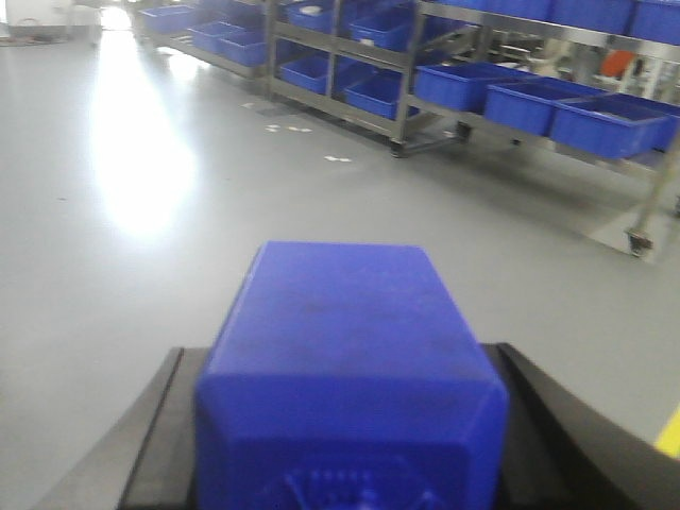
Give the depth of the spot at pixel (547,345) relative to the camera. I need it in feet. Round it. Don't use digits.
Answer: six feet
Where along the depth axis is the spot at pixel (44,215), counting from the camera? I need it in feet. Round it. Don't use digits.
Answer: seven feet
From this vantage point, how far off is the spot at pixel (27,412)? I need it in feet. Round it. Don't use digits.
Answer: four feet
What's the z-distance of the spot at pixel (126,245) from the camera? I need it in feet. Round it. Don't use digits.
Answer: seven feet
In this image, which is closer: the spot at pixel (656,46) or the spot at pixel (372,32)?
Answer: the spot at pixel (656,46)
The spot at pixel (155,424): more than 0.2 feet from the lens or not? (Y/N)
Answer: Y
Compute the norm of the vector from the spot at pixel (656,46) to the spot at pixel (547,345). I need it in feet. Round it. Don't use digits.
Answer: four feet
The spot at pixel (27,412) is how far from the spot at pixel (126,245)? I need it in feet. Round it. Don't use digits.
Answer: three feet
